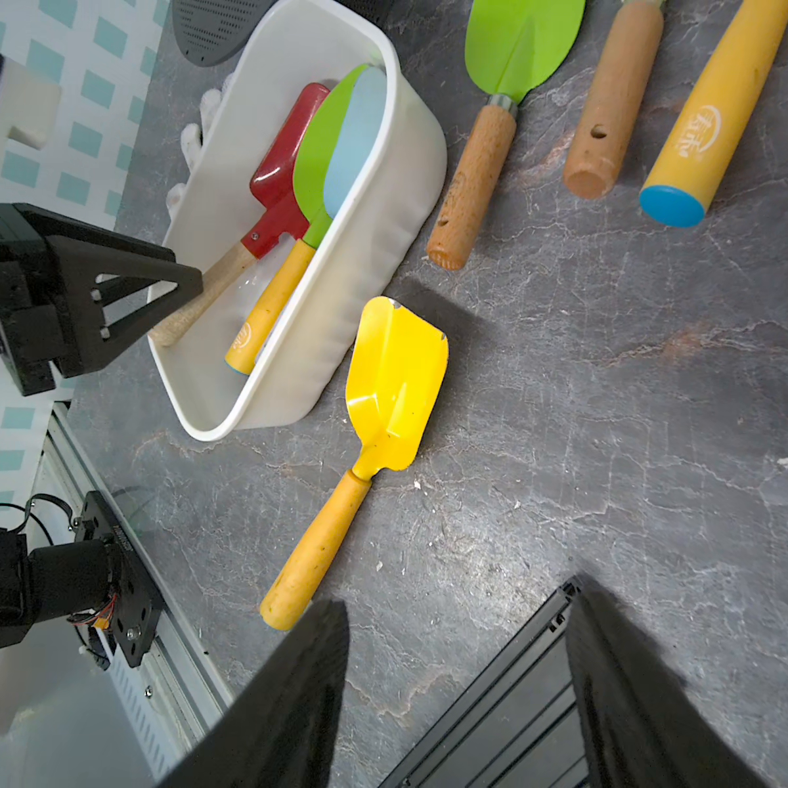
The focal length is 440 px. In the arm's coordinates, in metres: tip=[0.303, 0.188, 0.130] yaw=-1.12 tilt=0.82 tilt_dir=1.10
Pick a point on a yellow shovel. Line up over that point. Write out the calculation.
Yellow shovel: pixel (403, 346)
Spot straight below the gripper: (608, 544)
Gap right in the picture ≈ -0.106 m
Gap up in the picture ≈ 0.093 m
Picture right, in the arm's axes = (cos(yaw), sin(yaw)) = (cos(-1.12), sin(-1.12)) = (0.436, -0.900)
Picture up, in the arm's axes = (-sin(yaw), cos(yaw)) = (0.900, 0.436)
Move = gap right * picture right + gap up * picture up = -0.106 * (0.436, -0.900) + 0.093 * (0.900, 0.436) = (0.037, 0.136) m
Target = tip + move = (0.303, 0.188) + (0.037, 0.136) = (0.340, 0.324) m
Distance to move = sqrt(0.037^2 + 0.136^2) = 0.141 m
Lined up already (within 0.02 m)? 0.141 >= 0.02, so no
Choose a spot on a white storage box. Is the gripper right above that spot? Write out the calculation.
White storage box: pixel (311, 39)
Spot straight below the gripper: (608, 544)
Gap right in the picture ≈ -0.158 m
Gap up in the picture ≈ 0.279 m
Picture right, in the arm's axes = (cos(yaw), sin(yaw)) = (cos(-1.12), sin(-1.12)) = (0.436, -0.900)
Picture up, in the arm's axes = (-sin(yaw), cos(yaw)) = (0.900, 0.436)
Move = gap right * picture right + gap up * picture up = -0.158 * (0.436, -0.900) + 0.279 * (0.900, 0.436) = (0.182, 0.264) m
Target = tip + move = (0.303, 0.188) + (0.182, 0.264) = (0.485, 0.452) m
Distance to move = sqrt(0.182^2 + 0.264^2) = 0.321 m
Lined up (within 0.02 m)? 0.321 >= 0.02, so no
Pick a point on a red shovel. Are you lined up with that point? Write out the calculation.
Red shovel: pixel (280, 220)
Spot straight below the gripper: (608, 544)
Gap right in the picture ≈ -0.226 m
Gap up in the picture ≈ 0.197 m
Picture right, in the arm's axes = (cos(yaw), sin(yaw)) = (cos(-1.12), sin(-1.12)) = (0.436, -0.900)
Picture up, in the arm's axes = (-sin(yaw), cos(yaw)) = (0.900, 0.436)
Move = gap right * picture right + gap up * picture up = -0.226 * (0.436, -0.900) + 0.197 * (0.900, 0.436) = (0.079, 0.289) m
Target = tip + move = (0.303, 0.188) + (0.079, 0.289) = (0.382, 0.477) m
Distance to move = sqrt(0.079^2 + 0.289^2) = 0.300 m
Lined up (within 0.02 m)? 0.300 >= 0.02, so no
